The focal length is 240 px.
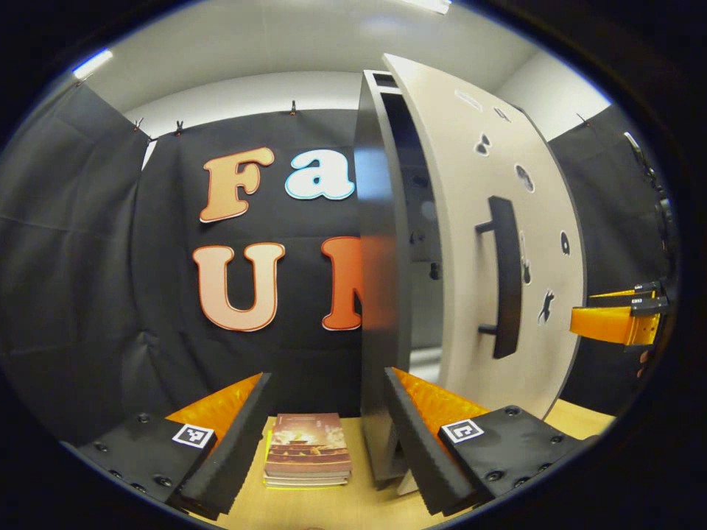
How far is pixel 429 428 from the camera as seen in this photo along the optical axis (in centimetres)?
7.6

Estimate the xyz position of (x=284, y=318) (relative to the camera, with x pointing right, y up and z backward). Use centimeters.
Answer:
(-20.6, -18.5, -67.4)

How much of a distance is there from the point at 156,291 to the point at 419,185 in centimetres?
94.1

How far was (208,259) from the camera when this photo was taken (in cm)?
66.1

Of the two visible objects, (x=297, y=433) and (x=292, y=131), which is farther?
(x=292, y=131)

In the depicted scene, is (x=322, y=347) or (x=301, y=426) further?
(x=322, y=347)

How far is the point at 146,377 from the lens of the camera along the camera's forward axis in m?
0.492

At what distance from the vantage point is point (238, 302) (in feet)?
2.208

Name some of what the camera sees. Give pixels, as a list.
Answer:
- table (361, 508)
- door (479, 243)

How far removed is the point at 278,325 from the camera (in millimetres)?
671

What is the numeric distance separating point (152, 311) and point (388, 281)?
2.643ft

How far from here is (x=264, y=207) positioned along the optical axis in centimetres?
70.9

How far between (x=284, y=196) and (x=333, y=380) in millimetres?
693

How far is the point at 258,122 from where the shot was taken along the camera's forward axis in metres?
0.765

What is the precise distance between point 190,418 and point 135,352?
828 mm

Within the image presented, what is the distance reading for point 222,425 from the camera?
0.070 meters

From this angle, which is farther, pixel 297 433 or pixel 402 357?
pixel 297 433

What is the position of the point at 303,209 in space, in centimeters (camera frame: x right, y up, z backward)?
(-15.8, 20.2, -71.9)
